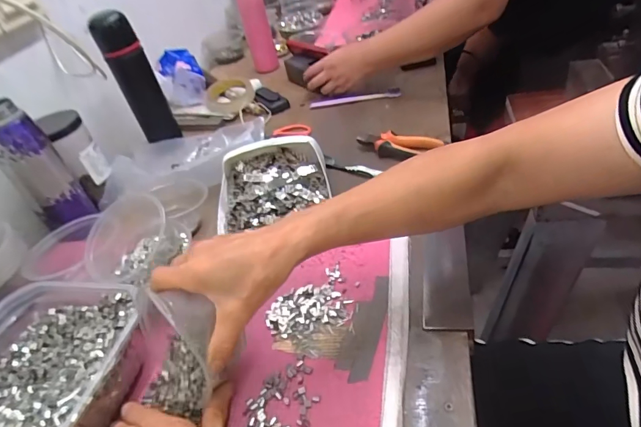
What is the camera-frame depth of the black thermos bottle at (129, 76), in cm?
76.5
